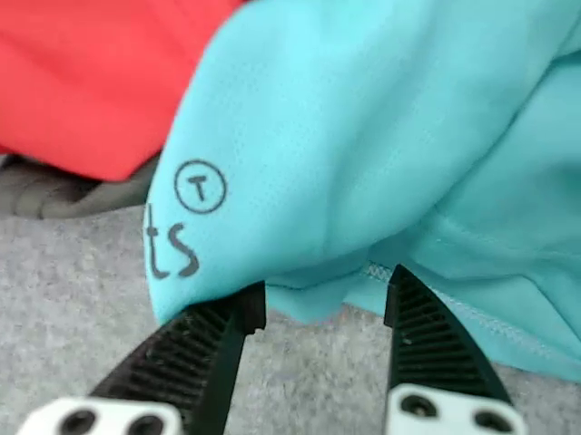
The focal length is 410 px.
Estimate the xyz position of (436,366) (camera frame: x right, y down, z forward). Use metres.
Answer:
(0.032, 0.032, 0.085)

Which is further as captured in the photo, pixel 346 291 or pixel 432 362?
pixel 346 291

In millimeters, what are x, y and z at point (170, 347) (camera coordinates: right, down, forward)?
(-25, 30, 93)

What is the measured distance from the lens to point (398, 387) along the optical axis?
7.9cm

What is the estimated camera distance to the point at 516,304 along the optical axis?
0.449 feet

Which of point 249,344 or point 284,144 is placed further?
point 249,344

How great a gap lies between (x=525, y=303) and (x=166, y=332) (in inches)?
4.49

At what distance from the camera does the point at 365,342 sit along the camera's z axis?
0.512ft

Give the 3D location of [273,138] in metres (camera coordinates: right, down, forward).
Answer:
(-0.001, -0.016, 0.088)

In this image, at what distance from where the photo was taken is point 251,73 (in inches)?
3.36

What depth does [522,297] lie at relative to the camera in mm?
136

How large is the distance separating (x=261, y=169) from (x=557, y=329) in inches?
4.49

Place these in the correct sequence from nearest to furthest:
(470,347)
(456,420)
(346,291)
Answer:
(456,420) < (470,347) < (346,291)

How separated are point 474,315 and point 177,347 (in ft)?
0.327

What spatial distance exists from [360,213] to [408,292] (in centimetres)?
2.9

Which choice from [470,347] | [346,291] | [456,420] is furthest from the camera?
[346,291]

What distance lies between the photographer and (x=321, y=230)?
0.338ft

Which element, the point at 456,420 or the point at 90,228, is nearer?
the point at 456,420

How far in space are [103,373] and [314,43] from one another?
0.161 meters

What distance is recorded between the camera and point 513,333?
0.137m

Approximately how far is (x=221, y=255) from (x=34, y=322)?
128mm

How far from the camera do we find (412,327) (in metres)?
0.098

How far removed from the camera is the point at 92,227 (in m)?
0.168
